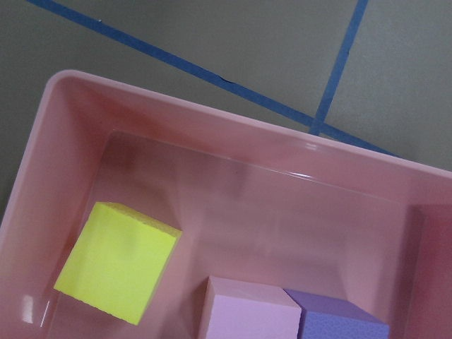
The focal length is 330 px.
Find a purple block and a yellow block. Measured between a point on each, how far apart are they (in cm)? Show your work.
Purple block: pixel (241, 310), depth ≈ 22.9 cm
Yellow block: pixel (111, 272), depth ≈ 22.3 cm
Difference across the image ≈ 9.3 cm
Depth difference = 22.9 - 22.3 = 0.6 cm
Straight-line distance = sqrt(difference across the image^2 + depth difference^2) = sqrt(9.3^2 + 0.6^2) = 9.3 cm
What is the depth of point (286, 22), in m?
0.32
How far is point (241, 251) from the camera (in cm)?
28.9
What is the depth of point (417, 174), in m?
0.22
